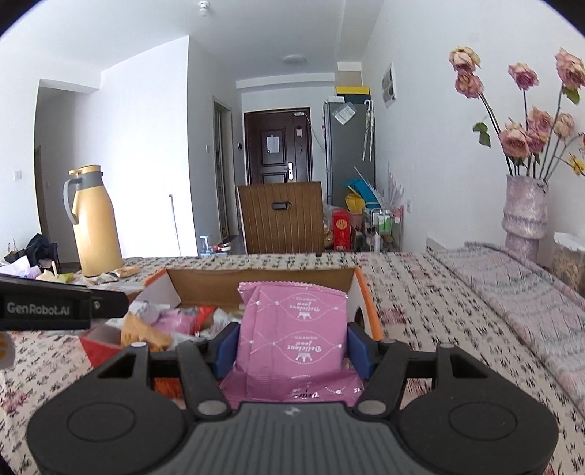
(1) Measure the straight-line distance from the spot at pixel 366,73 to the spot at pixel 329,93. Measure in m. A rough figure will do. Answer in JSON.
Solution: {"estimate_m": 1.49}
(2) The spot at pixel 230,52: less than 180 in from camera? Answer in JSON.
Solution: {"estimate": true}
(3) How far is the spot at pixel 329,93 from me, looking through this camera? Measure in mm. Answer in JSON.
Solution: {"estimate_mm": 3973}
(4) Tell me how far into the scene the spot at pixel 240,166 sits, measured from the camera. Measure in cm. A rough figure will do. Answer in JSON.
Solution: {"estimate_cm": 427}
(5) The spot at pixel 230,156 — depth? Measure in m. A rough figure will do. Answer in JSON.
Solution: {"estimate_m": 3.82}
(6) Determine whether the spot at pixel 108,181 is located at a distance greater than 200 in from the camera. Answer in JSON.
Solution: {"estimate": false}
